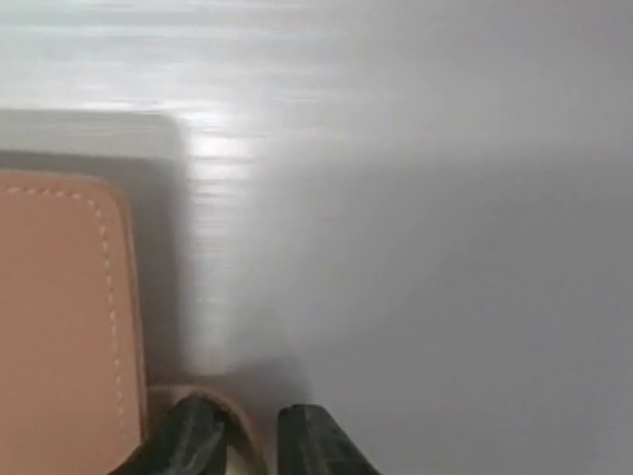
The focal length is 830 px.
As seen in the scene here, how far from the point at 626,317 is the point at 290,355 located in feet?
0.187

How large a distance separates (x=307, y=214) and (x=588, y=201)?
44mm

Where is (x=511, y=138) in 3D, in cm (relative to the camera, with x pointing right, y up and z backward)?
(2.9, 1.5, -12.9)

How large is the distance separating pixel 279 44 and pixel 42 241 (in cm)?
4.8

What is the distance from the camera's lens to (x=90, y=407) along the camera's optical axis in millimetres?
140

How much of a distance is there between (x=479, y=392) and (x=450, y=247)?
2.8 cm

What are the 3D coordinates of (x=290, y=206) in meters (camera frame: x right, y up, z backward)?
(-0.004, 0.005, -0.137)

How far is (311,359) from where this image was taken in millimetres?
147

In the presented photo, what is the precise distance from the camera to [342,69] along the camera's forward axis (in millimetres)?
128

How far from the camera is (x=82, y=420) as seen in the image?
5.55 inches

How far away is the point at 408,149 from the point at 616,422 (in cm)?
6.2

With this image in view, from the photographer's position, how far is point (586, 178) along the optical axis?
130 mm

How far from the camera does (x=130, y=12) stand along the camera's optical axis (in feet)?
0.419

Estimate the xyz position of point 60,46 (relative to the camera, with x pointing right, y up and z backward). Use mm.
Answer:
(-41, 30, -131)

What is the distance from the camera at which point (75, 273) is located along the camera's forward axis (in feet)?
0.427

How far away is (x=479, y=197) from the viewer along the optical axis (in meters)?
0.133

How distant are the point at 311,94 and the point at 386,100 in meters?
0.011

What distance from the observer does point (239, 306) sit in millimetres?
145
